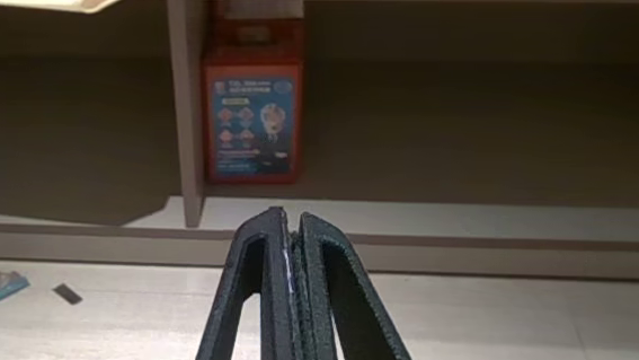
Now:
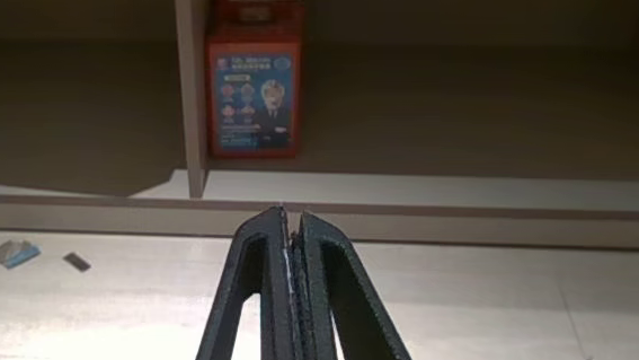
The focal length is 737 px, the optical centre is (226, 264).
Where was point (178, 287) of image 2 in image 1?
[174, 322]
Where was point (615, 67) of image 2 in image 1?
[629, 85]
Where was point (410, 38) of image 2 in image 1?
[415, 55]
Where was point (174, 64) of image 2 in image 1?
[169, 82]
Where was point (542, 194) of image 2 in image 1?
[555, 223]
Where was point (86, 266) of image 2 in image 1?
[77, 299]
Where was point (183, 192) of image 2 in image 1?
[178, 220]
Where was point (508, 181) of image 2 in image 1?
[520, 209]
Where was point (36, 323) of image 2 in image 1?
out of view
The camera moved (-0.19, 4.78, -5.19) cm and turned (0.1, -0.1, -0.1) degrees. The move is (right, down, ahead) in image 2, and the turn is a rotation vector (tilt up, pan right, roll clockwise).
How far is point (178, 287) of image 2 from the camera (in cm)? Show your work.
In image 1: (174, 322)
Lens distortion: small
Corrected for the turn = (174, 322) rotated by (-0.1, 0.1, 0.1) degrees = (175, 323)
Shift in y = 323 - 287 = 36 px
Pixels from centre = 323 - 264 = 59 px
Depth = (focal length * move down - pixels from centre * move ahead) / shift = (737 * 4.78 - 59 * (-5.19)) / 36 = (3522.86 - (-306.21)) / 36 = 3829.07 / 36 = 106.4 cm
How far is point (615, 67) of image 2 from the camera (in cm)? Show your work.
In image 1: (629, 85)
Lens distortion: small
Corrected for the turn = (629, 85) rotated by (-0.1, 0.1, 0.1) degrees = (631, 87)
Shift in y = 87 - 67 = 20 px
Pixels from centre = 87 - 264 = -177 px
Depth = (focal length * move down - pixels from centre * move ahead) / shift = (737 * 4.78 - (-177) * (-5.19)) / 20 = (3522.86 - 918.63) / 20 = 2604.23 / 20 = 130.2 cm
